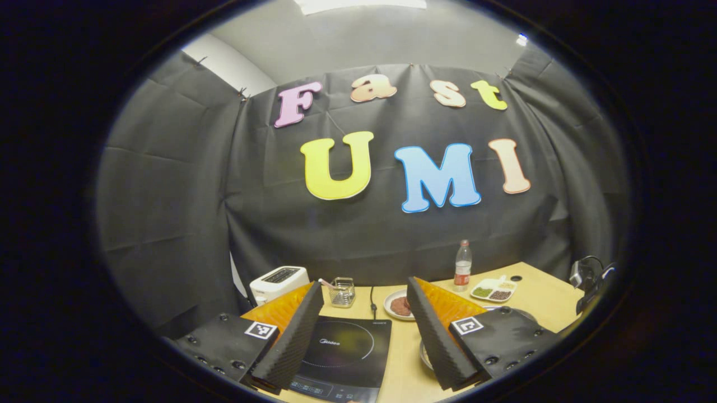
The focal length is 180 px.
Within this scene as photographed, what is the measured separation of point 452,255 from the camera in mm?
706

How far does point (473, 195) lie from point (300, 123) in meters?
0.959

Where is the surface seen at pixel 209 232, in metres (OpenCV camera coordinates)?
(-0.748, 0.151, 0.665)

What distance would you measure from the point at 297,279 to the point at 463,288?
2.082 ft

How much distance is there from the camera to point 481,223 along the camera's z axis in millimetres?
680

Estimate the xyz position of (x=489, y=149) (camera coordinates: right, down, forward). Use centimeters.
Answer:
(66.2, -32.1, 68.4)

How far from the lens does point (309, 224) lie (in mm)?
806

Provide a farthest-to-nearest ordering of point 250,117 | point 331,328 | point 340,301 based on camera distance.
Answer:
point 250,117 > point 340,301 > point 331,328

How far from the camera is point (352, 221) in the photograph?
786 millimetres

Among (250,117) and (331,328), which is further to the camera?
(250,117)

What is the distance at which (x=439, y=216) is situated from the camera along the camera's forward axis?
2.384 feet

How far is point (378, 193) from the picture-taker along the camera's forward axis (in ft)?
2.533

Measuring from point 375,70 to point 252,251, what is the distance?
1413 mm

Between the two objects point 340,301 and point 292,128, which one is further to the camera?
point 292,128

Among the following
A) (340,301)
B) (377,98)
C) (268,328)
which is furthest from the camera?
(377,98)

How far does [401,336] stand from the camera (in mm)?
373

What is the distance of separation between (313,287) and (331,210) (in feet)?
2.206

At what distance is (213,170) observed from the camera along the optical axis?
2.449ft

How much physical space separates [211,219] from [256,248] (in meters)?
0.314

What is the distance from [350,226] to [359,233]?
0.054 meters

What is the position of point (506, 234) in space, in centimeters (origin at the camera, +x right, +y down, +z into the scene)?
(73.0, 16.0, 64.9)

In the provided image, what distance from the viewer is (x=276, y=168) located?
0.835 meters

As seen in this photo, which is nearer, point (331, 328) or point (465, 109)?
point (331, 328)
